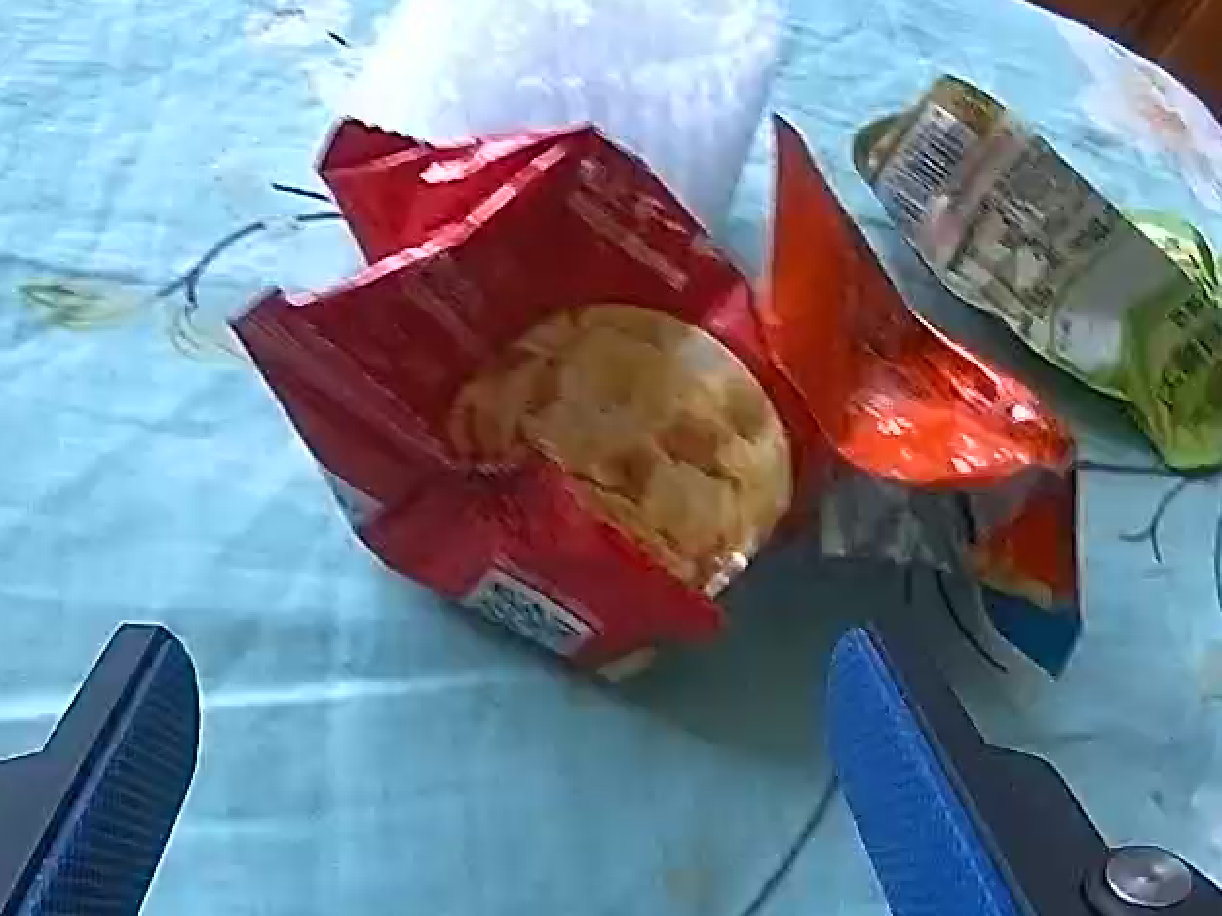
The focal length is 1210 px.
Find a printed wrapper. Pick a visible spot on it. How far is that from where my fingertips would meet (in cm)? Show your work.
Where the fingertips would meet: at (515, 648), depth ≈ 13.1 cm
Printed wrapper: at (533, 305), depth ≈ 17.0 cm
Forward = object depth - fingertip depth = 17.0 - 13.1 = 3.9 cm
Right of the fingertips ≈ 0.2 cm
Down from the fingertips ≈ -3.9 cm
Distance = √(forward² + right² + down²) = √(3.9² + 0.2² + (-3.9)²) = 5.5 cm
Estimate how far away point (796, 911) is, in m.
0.161
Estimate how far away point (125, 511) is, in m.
0.168
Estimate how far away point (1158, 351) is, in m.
0.268
